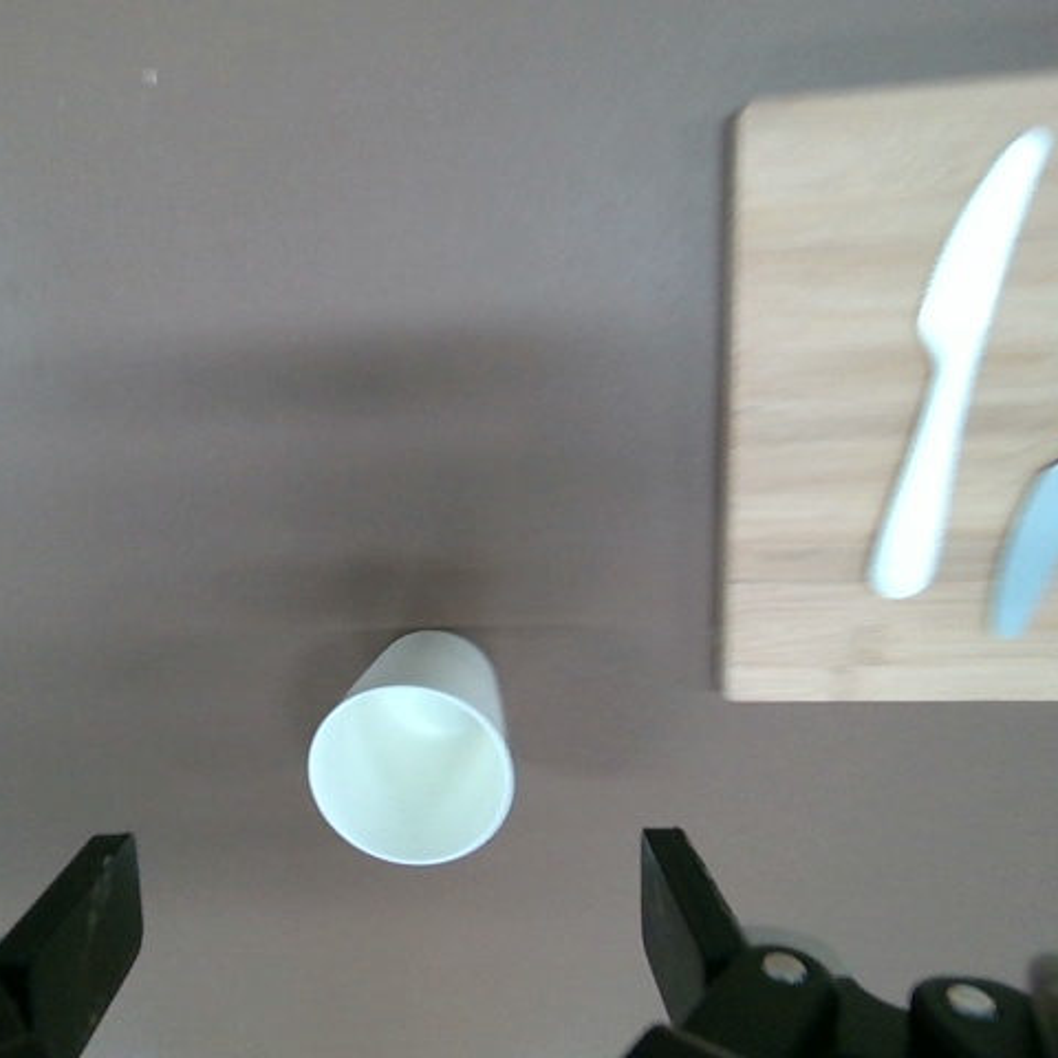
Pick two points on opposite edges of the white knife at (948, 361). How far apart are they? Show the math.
Real span ≈ 17.2 cm
Opposite edges: (885, 596), (1008, 145)
Apparent span = √((1008 − 885)² + (596 − 145)²) = 467 px
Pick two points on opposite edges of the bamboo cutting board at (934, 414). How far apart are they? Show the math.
Real span ≈ 23.8 cm
Opposite edges: (934, 84), (934, 697)
Apparent span = 697 − 84 = 613 px
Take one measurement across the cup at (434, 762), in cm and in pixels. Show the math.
Real span ≈ 7.6 cm
Opposite edges: (349, 690), (504, 821)
Apparent span = √((504 − 349)² + (821 − 690)²) = 203 px
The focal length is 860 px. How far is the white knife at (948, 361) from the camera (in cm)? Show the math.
Distance from the camera = focal length × real span ÷ apparent span = 860 × 17.2 ÷ 467 = 31.7 cm
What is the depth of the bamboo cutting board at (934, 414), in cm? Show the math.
Distance from the camera = focal length × real span ÷ apparent span = 860 × 23.8 ÷ 613 = 33.4 cm
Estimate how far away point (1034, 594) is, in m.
0.342
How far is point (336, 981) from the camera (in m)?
0.444
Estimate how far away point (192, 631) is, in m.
0.401
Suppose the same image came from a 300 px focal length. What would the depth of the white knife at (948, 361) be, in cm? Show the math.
Distance from the camera = focal length × real span ÷ apparent span = 300 × 17.2 ÷ 467 = 11.0 cm
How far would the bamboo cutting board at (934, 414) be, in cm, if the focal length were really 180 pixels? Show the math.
Distance from the camera = focal length × real span ÷ apparent span = 180 × 23.8 ÷ 613 = 7.0 cm
